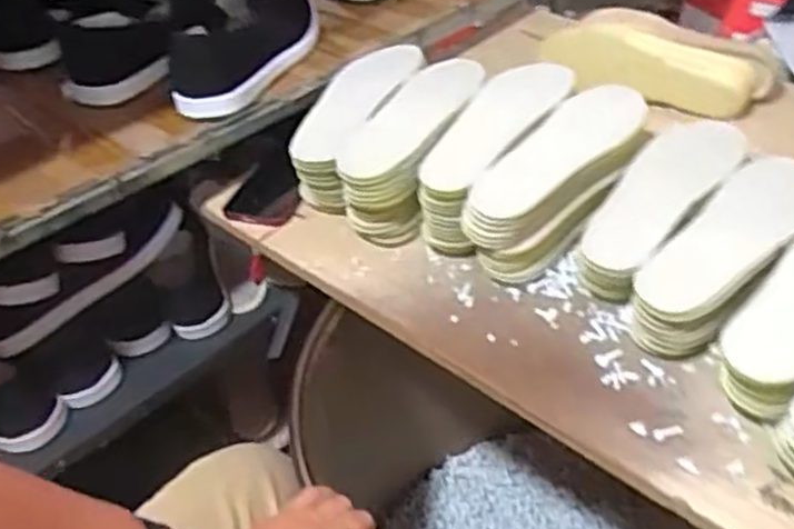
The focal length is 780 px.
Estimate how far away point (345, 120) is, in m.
0.865
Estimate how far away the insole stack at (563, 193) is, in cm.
79.2
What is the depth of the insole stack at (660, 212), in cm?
78.2
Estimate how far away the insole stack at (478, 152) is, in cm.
82.6
